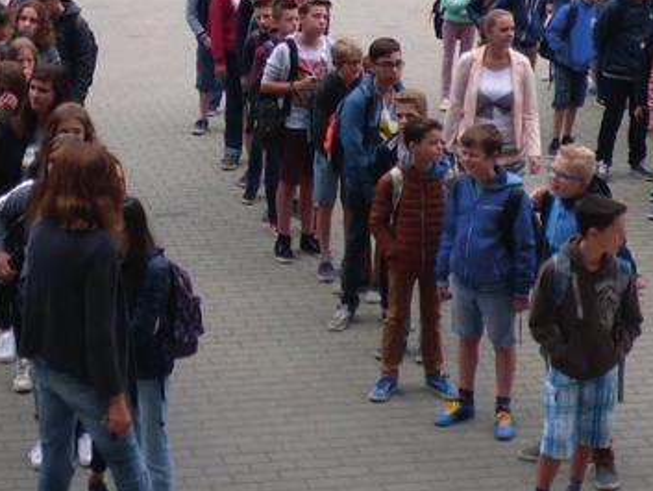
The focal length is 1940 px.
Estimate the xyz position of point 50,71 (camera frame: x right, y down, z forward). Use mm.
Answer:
(-1422, -899, 9927)

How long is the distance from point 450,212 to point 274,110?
3.20 m

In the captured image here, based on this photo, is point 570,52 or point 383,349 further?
point 570,52

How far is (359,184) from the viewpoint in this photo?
37.4 ft

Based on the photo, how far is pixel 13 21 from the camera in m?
12.5

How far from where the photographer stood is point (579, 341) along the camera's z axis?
8623 millimetres

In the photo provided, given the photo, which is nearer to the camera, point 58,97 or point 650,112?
point 58,97

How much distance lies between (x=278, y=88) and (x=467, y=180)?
10.5 feet

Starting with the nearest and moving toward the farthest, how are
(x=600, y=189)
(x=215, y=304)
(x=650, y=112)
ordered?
(x=600, y=189), (x=215, y=304), (x=650, y=112)

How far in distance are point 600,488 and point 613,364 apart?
94 centimetres

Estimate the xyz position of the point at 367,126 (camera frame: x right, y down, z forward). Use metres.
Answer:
(0.23, -0.69, 11.36)

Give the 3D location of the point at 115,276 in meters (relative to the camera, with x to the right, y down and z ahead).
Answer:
(-0.74, 0.11, 6.74)

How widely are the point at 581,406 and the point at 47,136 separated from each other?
8.92 ft

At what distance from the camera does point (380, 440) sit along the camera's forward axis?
32.7ft

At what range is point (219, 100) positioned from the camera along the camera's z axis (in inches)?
677

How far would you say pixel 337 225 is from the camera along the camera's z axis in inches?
552

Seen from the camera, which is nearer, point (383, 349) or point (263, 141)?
point (383, 349)

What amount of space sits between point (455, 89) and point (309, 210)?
1.34 metres

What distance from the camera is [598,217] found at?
843 centimetres

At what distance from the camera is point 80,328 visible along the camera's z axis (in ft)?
22.3

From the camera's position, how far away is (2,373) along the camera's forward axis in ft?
35.2

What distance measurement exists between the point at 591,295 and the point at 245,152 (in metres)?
7.60

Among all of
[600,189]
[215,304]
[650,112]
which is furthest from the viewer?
[650,112]
